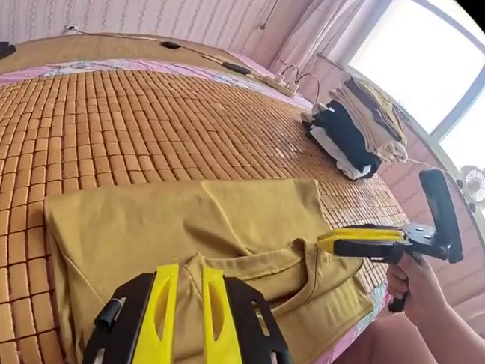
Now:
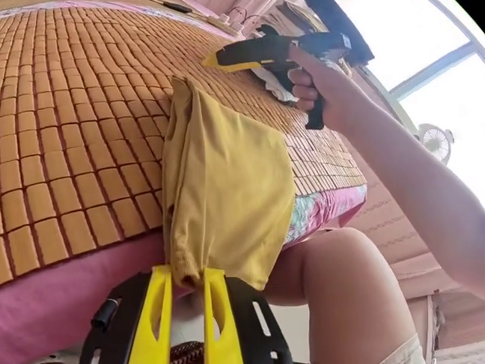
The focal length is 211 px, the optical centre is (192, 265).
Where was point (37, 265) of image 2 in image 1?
out of view
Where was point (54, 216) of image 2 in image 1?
hidden
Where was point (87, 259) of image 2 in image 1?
out of view
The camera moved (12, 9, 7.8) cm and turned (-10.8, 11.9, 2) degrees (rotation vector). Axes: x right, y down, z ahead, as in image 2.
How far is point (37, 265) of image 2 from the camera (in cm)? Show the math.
In image 1: out of view, so can't triangulate
Depth by eye ~ 14.0 cm
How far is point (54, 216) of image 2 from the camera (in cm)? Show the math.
In image 1: hidden, so can't triangulate
Depth by eye ~ 15.5 cm
